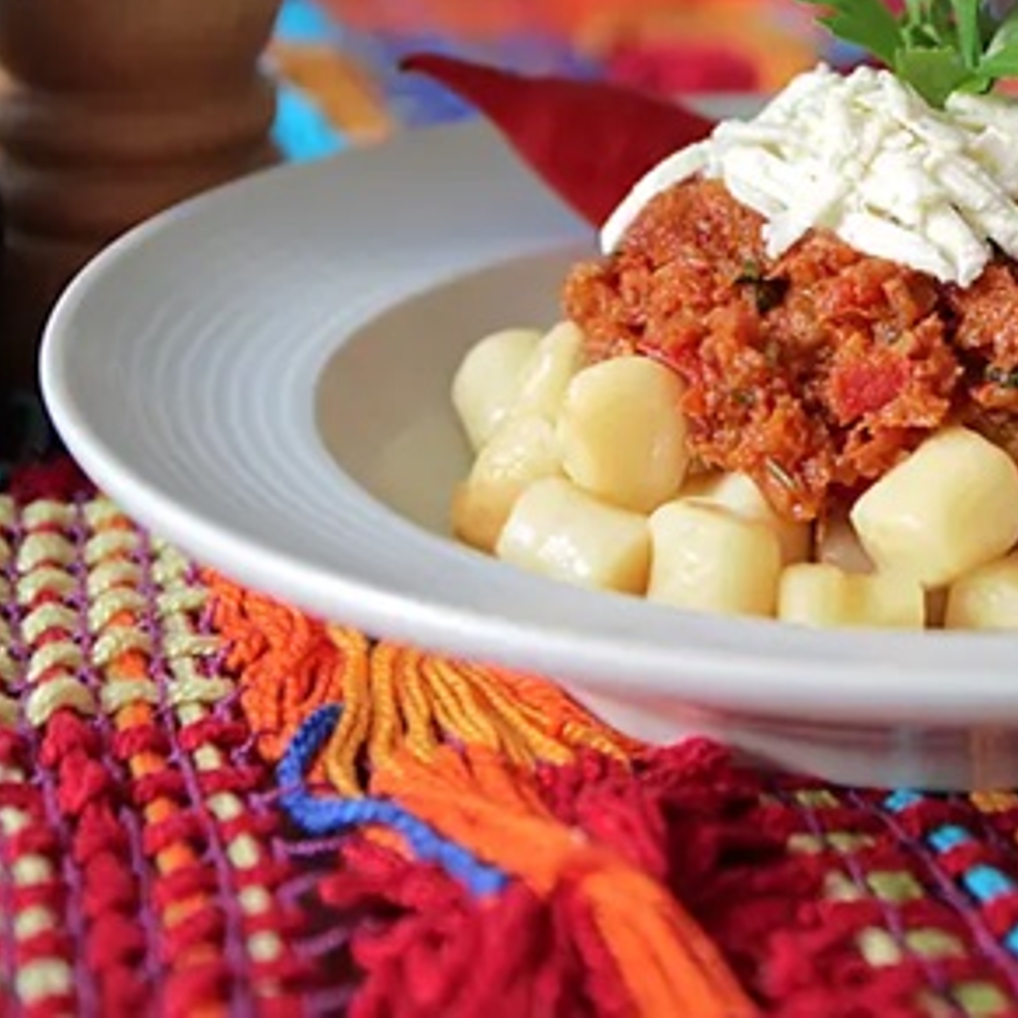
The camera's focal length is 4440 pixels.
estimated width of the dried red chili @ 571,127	1.9 centimetres.
